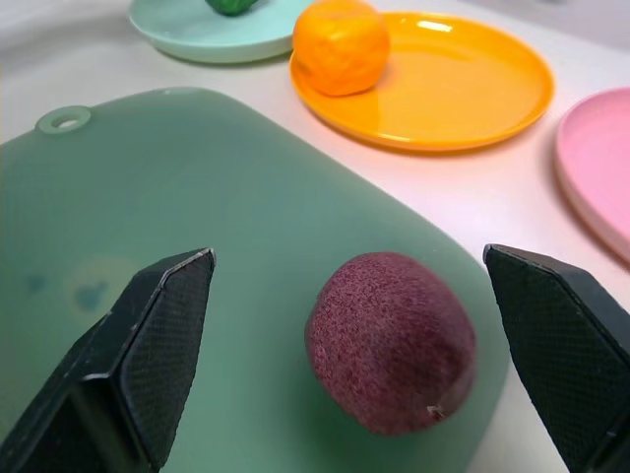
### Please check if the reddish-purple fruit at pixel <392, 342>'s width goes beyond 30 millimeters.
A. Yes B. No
A

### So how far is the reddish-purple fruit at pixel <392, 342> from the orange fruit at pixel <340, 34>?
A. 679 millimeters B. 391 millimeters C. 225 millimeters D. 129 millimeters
C

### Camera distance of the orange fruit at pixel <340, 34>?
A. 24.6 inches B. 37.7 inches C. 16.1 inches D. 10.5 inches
D

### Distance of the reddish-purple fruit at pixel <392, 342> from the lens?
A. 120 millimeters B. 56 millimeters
A

